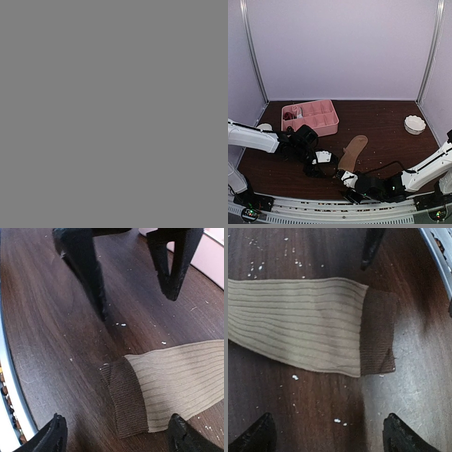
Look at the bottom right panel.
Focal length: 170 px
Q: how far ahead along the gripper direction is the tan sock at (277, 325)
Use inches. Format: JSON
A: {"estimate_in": 3.0}
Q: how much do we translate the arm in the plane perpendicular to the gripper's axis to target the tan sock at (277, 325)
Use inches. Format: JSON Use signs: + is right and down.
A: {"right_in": -1.8, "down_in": -1.3}
